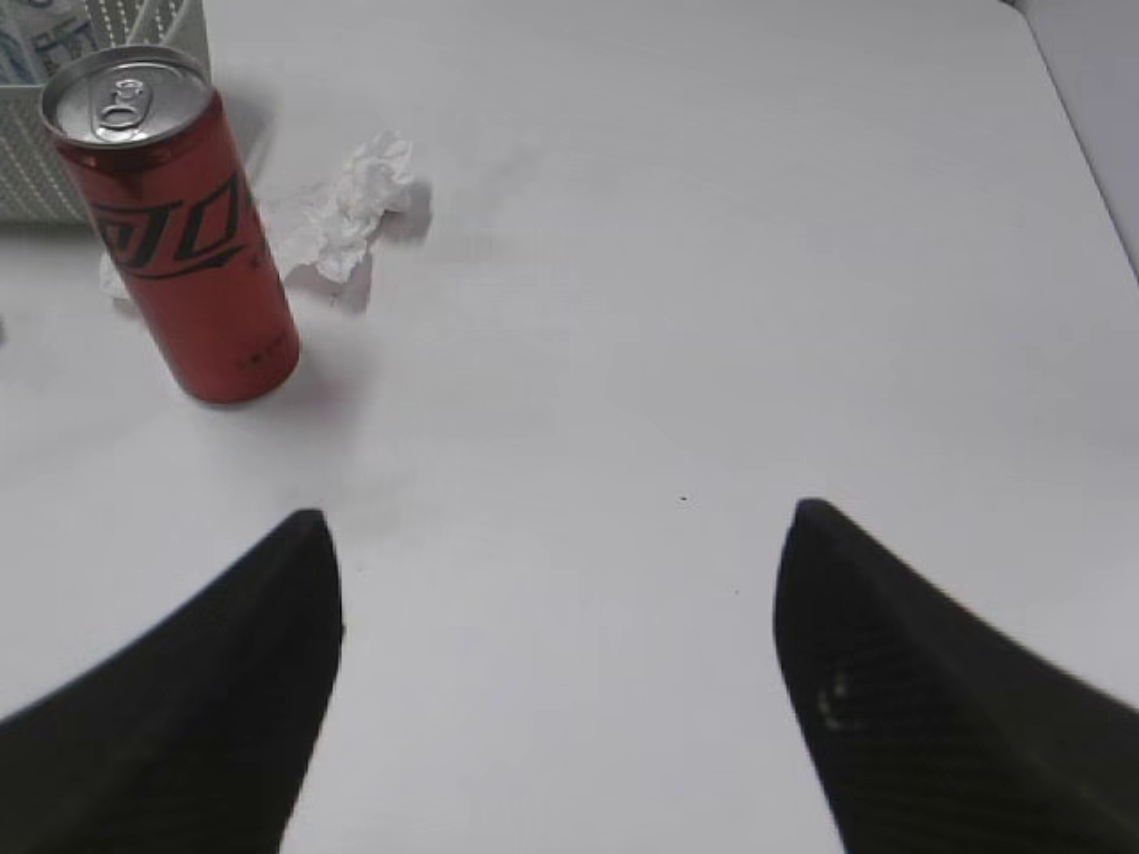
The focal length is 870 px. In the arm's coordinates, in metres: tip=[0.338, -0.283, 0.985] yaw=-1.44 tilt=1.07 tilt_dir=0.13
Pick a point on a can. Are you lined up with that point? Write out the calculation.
Can: at (136, 123)
Going straight down, the gripper lands at: (564, 853)
Error right in the image: about -0.131 m
Error up in the image: about 0.186 m
Image right, in the arm's axes = (cos(yaw), sin(yaw)) = (cos(-1.44), sin(-1.44)) = (0.130, -0.991)
Image up, in the arm's axes = (-sin(yaw), cos(yaw)) = (0.991, 0.130)
Move = error right * image right + error up * image up = -0.131 * (0.130, -0.991) + 0.186 * (0.991, 0.130) = (0.167, 0.154) m
New position = tip + move = (0.338, -0.283) + (0.167, 0.154) = (0.505, -0.129) m
Distance to move = sqrt(0.167^2 + 0.154^2) = 0.227 m
Lined up (within 0.02 m)? 0.227 >= 0.02, so no
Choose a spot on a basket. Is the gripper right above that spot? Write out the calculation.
Basket: at (38, 194)
Going straight down, the gripper lands at: (564, 853)
Error right in the image: about -0.241 m
Error up in the image: about 0.277 m
Image right, in the arm's axes = (cos(yaw), sin(yaw)) = (cos(-1.44), sin(-1.44)) = (0.130, -0.991)
Image up, in the arm's axes = (-sin(yaw), cos(yaw)) = (0.991, 0.130)
Move = error right * image right + error up * image up = -0.241 * (0.130, -0.991) + 0.277 * (0.991, 0.130) = (0.243, 0.275) m
New position = tip + move = (0.338, -0.283) + (0.243, 0.275) = (0.581, -0.008) m
Distance to move = sqrt(0.243^2 + 0.275^2) = 0.367 m
Lined up (within 0.02 m)? 0.367 >= 0.02, so no
